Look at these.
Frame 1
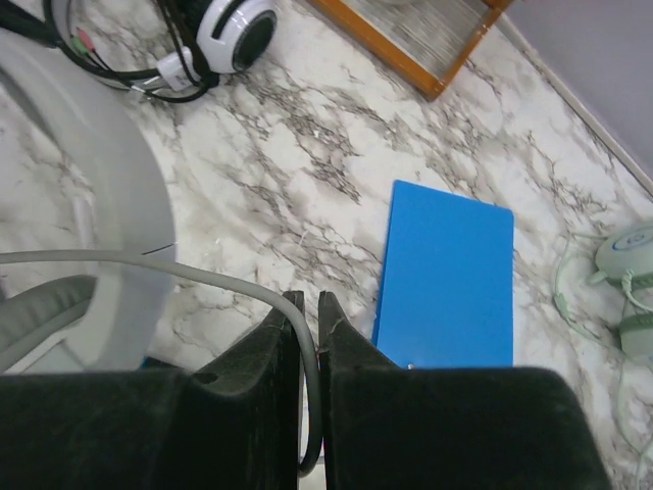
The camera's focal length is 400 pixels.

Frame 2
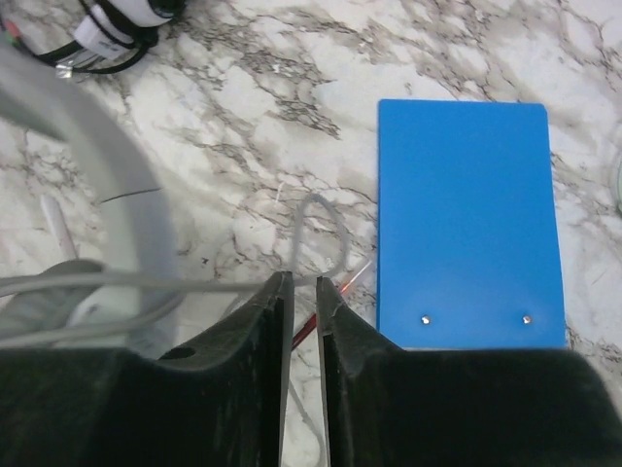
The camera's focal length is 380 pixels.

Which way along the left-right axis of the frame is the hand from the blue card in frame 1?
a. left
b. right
a. left
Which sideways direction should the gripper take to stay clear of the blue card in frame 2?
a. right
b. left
b. left
